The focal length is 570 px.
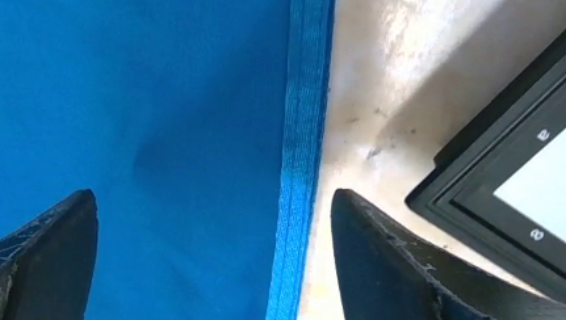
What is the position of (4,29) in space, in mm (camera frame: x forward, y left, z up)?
(138, 72, 34)

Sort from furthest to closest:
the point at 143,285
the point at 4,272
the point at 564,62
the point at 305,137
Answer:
the point at 143,285
the point at 305,137
the point at 564,62
the point at 4,272

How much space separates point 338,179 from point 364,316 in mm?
55

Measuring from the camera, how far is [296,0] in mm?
136

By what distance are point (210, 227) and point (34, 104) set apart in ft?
0.207

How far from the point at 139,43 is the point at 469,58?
8.4cm

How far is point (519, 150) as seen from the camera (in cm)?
13.9

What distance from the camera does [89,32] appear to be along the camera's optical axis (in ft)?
0.458

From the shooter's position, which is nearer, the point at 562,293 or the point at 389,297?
the point at 389,297

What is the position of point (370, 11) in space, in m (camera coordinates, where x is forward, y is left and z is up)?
(0.140, -0.021, 0.037)

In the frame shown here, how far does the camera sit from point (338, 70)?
14.8 centimetres

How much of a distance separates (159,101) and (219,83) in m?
0.017

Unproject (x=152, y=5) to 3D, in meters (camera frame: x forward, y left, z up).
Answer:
(0.137, 0.032, 0.038)

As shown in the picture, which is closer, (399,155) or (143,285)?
(399,155)

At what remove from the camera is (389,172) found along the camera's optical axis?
0.544 feet

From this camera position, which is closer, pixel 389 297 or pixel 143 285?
pixel 389 297

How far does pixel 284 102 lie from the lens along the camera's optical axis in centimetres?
15.2

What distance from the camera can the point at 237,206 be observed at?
0.170m

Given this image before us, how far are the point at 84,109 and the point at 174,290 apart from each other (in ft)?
0.228

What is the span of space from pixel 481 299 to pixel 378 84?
0.078 metres

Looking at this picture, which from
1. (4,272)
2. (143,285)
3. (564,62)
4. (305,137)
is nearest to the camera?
(4,272)

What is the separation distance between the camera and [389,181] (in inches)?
6.60

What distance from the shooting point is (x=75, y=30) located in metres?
0.139
